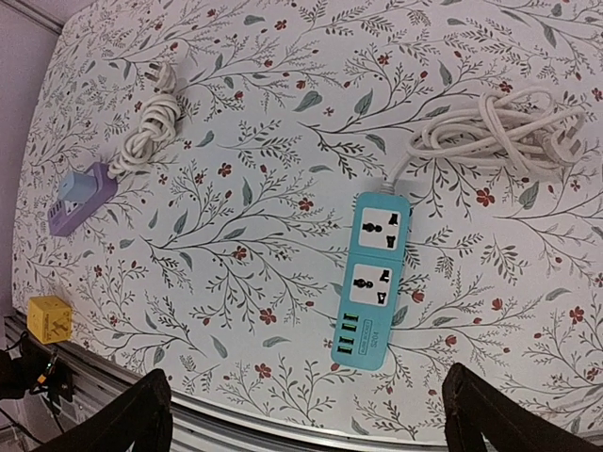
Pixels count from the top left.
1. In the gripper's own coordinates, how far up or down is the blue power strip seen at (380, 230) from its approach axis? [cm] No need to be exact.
Down by 3 centimetres.
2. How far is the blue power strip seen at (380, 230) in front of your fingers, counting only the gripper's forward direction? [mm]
Approximately 184 millimetres.
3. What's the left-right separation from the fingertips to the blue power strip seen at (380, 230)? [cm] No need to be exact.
Right by 7 centimetres.
